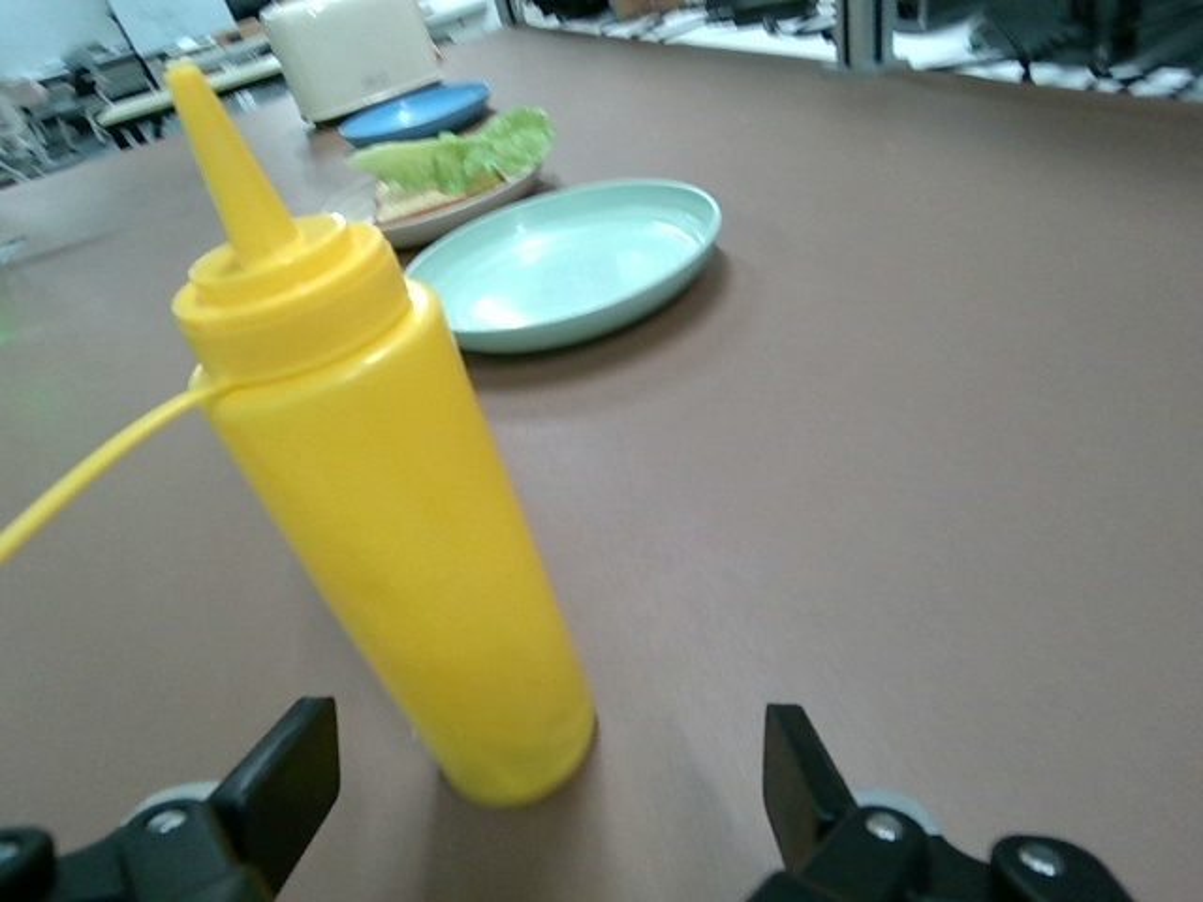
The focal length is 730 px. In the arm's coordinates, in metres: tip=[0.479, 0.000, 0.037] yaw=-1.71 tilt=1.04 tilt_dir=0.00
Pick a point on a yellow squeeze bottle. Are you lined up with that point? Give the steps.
Yellow squeeze bottle: pixel (344, 412)
Spot straight below the gripper: (602, 805)
Offset right in the picture ≈ -0.012 m
Offset up in the picture ≈ 0.004 m
Picture right, in the arm's axes = (cos(yaw), sin(yaw)) = (cos(-1.71), sin(-1.71)) = (-0.139, -0.990)
Picture up, in the arm's axes = (-sin(yaw), cos(yaw)) = (0.990, -0.139)
Move = offset right × picture right + offset up × picture up = -0.012 × (-0.139, -0.990) + 0.004 × (0.990, -0.139) = (0.006, 0.011) m
New position = tip + move = (0.479, 0.000) + (0.006, 0.011) = (0.485, 0.011) m
Distance to move = √(0.006² + 0.011²) = 0.013 m
Lined up (within 0.02 m)? 0.013 < 0.02, so yes
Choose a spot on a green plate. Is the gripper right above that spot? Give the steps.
Green plate: pixel (561, 267)
Spot straight below the gripper: (602, 805)
Offset right in the picture ≈ -0.021 m
Offset up in the picture ≈ 0.339 m
Picture right, in the arm's axes = (cos(yaw), sin(yaw)) = (cos(-1.71), sin(-1.71)) = (-0.139, -0.990)
Picture up, in the arm's axes = (-sin(yaw), cos(yaw)) = (0.990, -0.139)
Move = offset right × picture right + offset up × picture up = -0.021 × (-0.139, -0.990) + 0.339 × (0.990, -0.139) = (0.339, -0.026) m
New position = tip + move = (0.479, 0.000) + (0.339, -0.026) = (0.818, -0.026) m
Distance to move = √(0.339² + (-0.026)²) = 0.340 m
Lined up (within 0.02 m)? 0.340 ≥ 0.02, so no
